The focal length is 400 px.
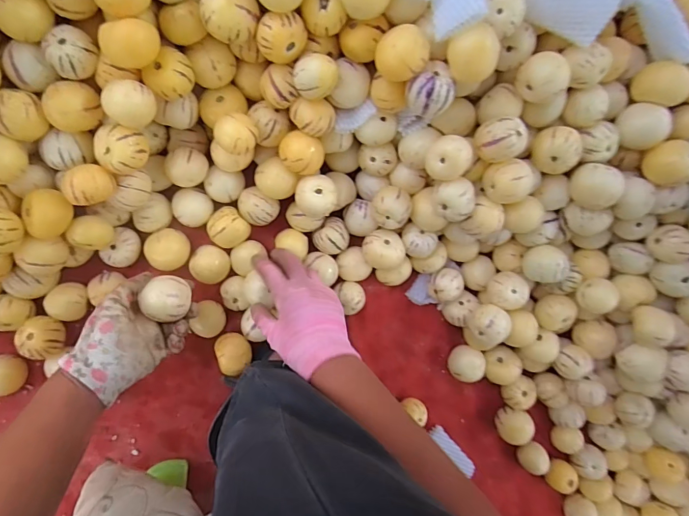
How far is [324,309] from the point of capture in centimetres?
43.9

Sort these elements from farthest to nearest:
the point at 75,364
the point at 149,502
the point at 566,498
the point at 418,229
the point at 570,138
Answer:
the point at 566,498
the point at 418,229
the point at 570,138
the point at 149,502
the point at 75,364

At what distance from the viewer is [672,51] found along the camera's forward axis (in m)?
0.435

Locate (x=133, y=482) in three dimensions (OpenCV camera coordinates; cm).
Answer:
(-23.0, 24.3, 42.8)

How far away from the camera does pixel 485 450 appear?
66.8cm

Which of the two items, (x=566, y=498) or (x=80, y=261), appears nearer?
(x=80, y=261)

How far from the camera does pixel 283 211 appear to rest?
0.526 metres

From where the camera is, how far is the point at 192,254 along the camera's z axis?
514 mm

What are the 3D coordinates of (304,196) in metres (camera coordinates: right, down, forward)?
(-0.049, -0.075, 0.471)

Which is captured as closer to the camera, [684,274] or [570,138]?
[570,138]

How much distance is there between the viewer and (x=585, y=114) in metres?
0.452

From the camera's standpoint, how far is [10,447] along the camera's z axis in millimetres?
295

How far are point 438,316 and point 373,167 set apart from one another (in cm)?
25.9

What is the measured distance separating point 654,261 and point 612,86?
241 mm

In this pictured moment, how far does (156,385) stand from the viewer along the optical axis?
52.4 centimetres

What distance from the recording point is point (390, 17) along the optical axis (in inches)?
15.26

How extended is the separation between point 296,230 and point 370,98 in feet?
0.635

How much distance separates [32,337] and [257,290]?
0.881 feet

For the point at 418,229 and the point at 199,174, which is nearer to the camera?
the point at 199,174

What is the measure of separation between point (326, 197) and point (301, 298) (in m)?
0.127

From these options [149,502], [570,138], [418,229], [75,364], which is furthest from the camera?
[418,229]

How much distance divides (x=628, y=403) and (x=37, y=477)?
2.441 ft

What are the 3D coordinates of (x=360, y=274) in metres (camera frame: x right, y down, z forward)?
(0.020, 0.022, 0.556)
